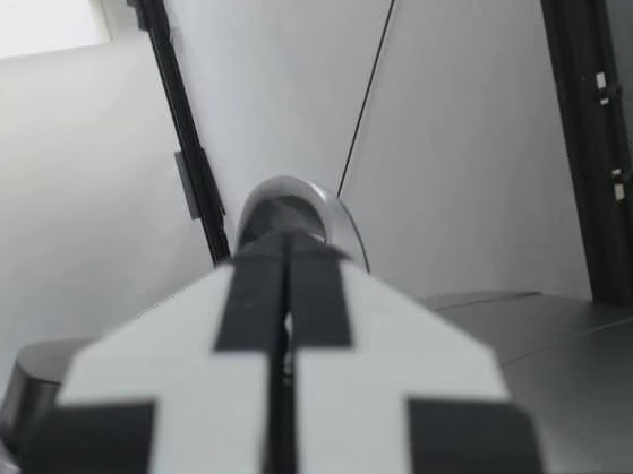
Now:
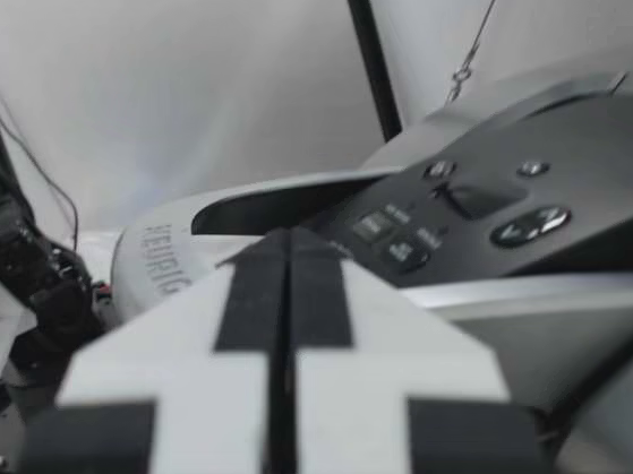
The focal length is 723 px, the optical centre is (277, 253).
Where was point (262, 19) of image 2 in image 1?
[133, 272]
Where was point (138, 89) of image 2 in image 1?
[13, 331]
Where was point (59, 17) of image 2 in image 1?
out of view
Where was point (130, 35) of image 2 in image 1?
[10, 282]
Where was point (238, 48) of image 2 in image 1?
[110, 296]
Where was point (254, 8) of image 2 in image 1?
[126, 263]
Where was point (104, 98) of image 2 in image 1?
out of view
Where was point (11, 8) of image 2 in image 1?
out of view
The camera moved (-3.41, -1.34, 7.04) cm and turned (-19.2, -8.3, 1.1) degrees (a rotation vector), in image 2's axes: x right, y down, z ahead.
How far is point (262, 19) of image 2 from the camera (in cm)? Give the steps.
Same point in image 1: (133, 272)
Lens distortion: small
Without the rotation = (133, 272) rotated by (19.2, 8.3, -1.1) degrees = (234, 26)
Shift in x = 234 - 262 = -28 px
Pixels from centre = 234 - 277 = -43 px
Depth = (focal length · move right - pixels from centre · move ahead) / shift = (723 · (-3.41) - (-43) · 7.04) / (-28) = (-2465.43 - (-302.72)) / (-28) = -2162.71 / (-28) = 77.2 cm
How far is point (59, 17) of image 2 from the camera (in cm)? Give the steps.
Same point in image 1: out of view, so can't triangulate
Estimated depth ≈ 78.1 cm
